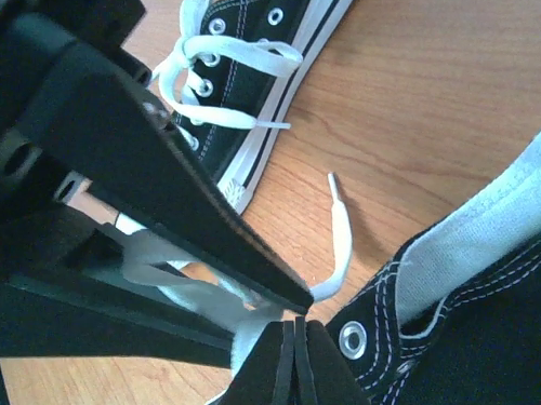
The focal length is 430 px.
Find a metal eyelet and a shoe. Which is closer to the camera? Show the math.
Metal eyelet: pixel (354, 336), depth ≈ 11.3 cm
Shoe: pixel (248, 46), depth ≈ 20.0 cm
Comparison: 11.3 < 20.0
Answer: metal eyelet
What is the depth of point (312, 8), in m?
0.227
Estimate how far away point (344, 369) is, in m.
0.068
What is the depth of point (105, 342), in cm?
9.1
